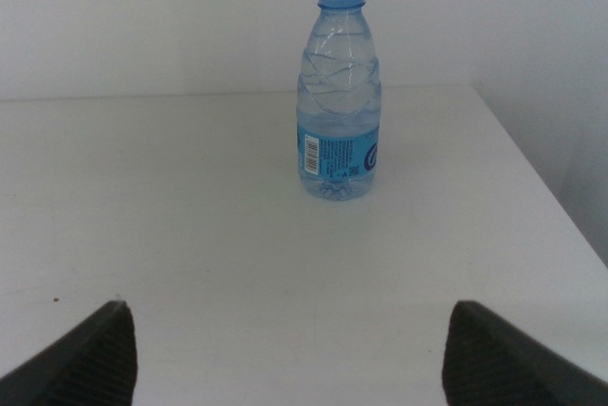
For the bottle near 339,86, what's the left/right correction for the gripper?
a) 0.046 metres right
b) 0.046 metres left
a
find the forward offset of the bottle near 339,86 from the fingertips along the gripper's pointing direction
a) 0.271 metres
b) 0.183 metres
a
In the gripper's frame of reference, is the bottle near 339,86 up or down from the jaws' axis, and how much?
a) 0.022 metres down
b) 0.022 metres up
b
